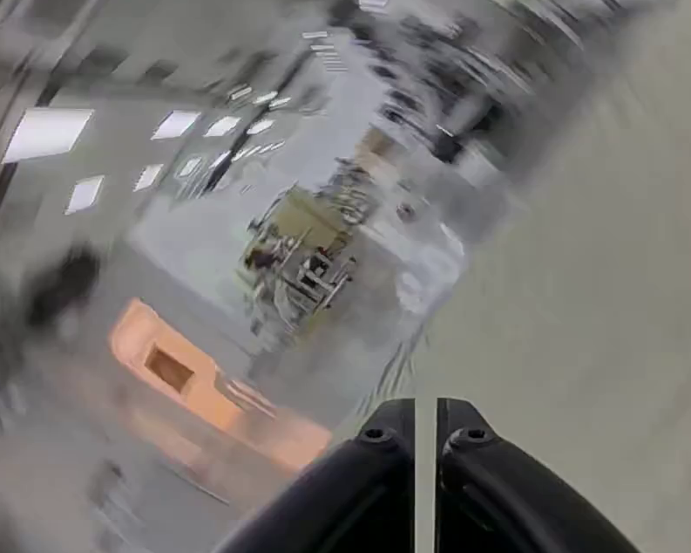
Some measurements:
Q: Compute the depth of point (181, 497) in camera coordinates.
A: 6833 mm
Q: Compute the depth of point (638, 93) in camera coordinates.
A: 798 mm
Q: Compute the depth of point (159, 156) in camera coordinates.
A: 7614 mm
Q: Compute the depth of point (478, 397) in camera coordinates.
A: 743 mm
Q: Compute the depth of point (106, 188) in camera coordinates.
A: 7589 mm
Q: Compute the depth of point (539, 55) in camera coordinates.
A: 4021 mm
